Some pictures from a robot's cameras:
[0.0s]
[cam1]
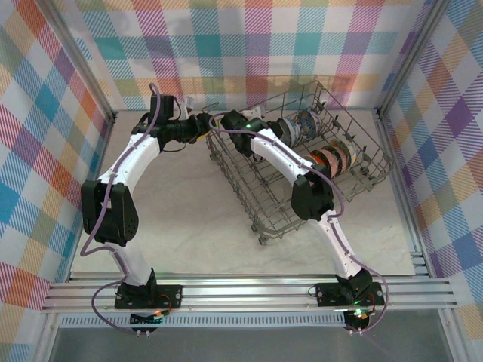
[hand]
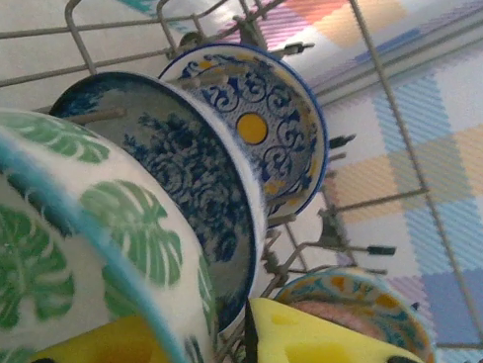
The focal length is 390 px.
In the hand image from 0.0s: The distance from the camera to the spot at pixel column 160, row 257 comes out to 6.2 cm.
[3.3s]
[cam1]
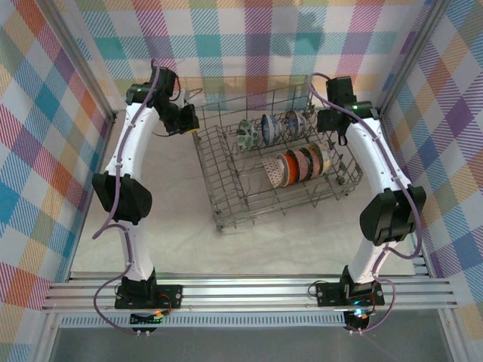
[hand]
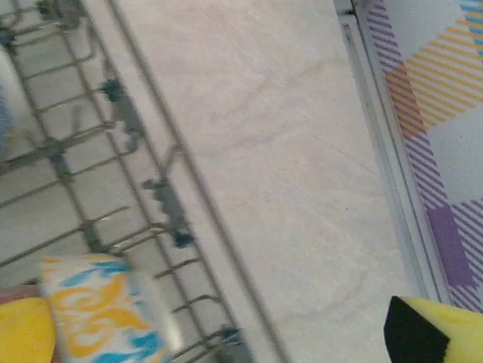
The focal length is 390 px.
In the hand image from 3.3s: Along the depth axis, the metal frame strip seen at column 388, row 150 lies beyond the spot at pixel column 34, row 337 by 37.0 cm.
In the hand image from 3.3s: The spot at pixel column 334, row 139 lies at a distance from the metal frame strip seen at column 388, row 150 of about 8.8 cm.
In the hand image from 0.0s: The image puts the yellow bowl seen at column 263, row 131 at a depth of 27.7 cm.
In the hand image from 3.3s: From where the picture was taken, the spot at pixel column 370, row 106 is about 44.9 cm away.
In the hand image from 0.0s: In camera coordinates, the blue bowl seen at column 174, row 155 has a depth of 19.3 cm.
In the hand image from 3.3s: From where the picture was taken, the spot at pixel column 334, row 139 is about 40.2 cm away.
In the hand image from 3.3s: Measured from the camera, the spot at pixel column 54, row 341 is 9.2 cm away.
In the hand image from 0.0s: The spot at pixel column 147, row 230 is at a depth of 6.2 cm.
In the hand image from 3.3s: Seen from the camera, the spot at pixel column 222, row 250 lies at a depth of 34.5 cm.
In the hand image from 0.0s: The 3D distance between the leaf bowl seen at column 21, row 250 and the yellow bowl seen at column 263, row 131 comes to 18.4 cm.
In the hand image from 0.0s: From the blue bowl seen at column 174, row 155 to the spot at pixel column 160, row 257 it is 13.5 cm.
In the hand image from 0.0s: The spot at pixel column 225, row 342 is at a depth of 27.3 cm.
